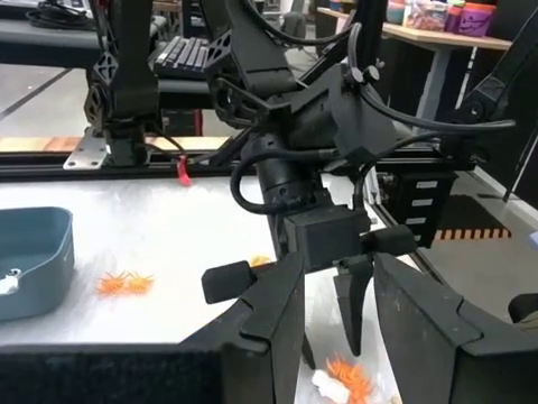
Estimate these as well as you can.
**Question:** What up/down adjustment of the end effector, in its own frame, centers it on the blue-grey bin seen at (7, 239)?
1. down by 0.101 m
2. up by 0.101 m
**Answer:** 1

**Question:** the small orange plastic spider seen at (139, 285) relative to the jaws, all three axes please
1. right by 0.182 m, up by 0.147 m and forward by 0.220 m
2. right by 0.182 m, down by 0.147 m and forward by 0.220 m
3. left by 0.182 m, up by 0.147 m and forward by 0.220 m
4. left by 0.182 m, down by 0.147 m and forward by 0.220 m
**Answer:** 4

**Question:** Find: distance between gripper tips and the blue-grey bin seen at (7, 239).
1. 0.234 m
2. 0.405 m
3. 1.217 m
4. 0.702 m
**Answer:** 2

